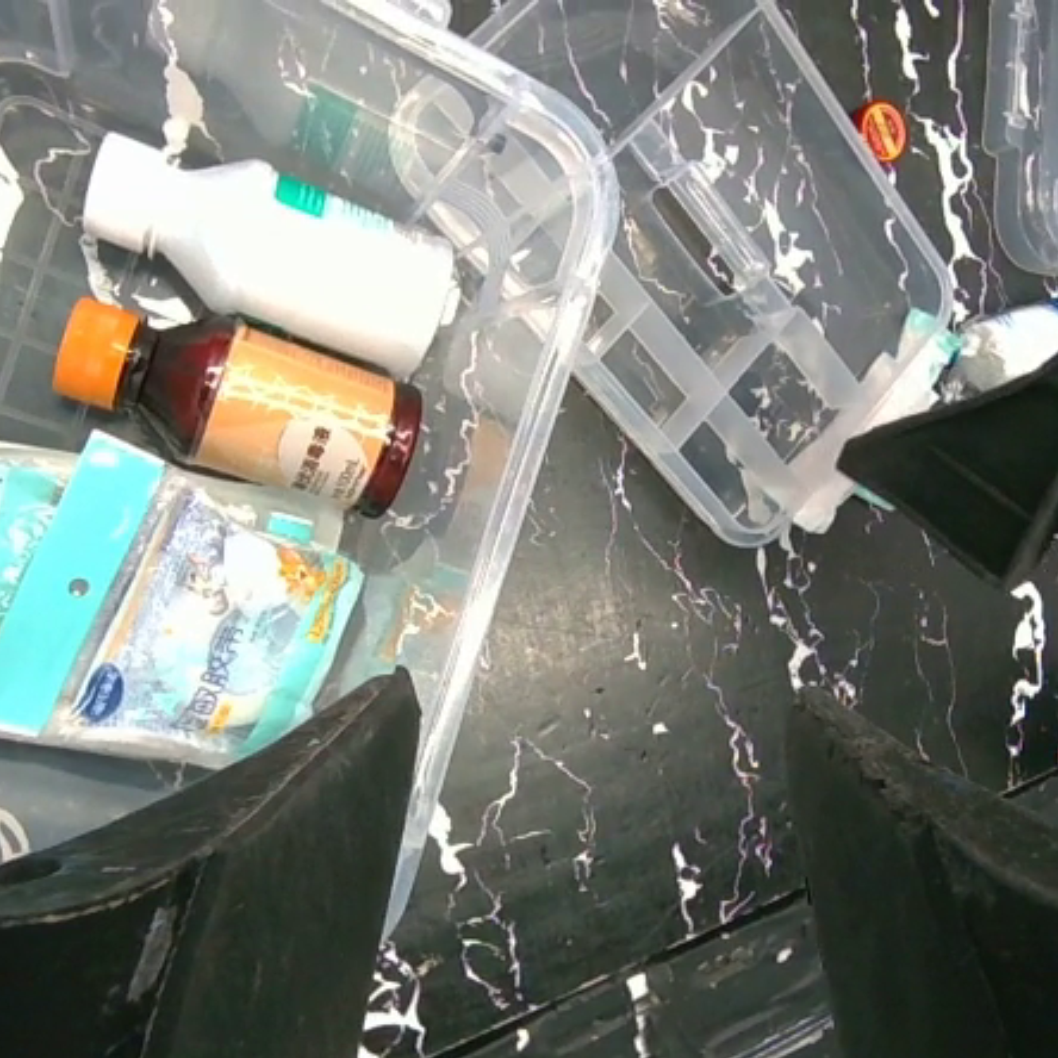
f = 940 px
In reality, the orange-capped brown bottle near (256, 406) is 4.2 centimetres wide.
The white bottle near (272, 249) is roughly 4.2 centimetres across.
The distance from the orange-capped brown bottle near (256, 406) to the white bottle near (272, 249) is 4.5 centimetres.
